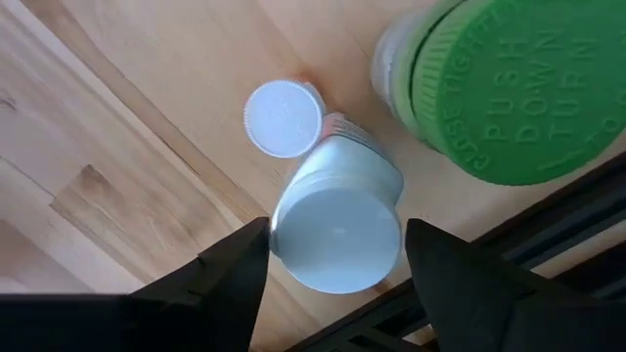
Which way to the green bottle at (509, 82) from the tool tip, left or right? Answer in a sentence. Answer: From the hand's current position, the green bottle at (509, 82) is to the right.
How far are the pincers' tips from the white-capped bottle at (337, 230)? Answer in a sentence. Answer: The white-capped bottle at (337, 230) lies roughly 1.1 cm from the fingertips.
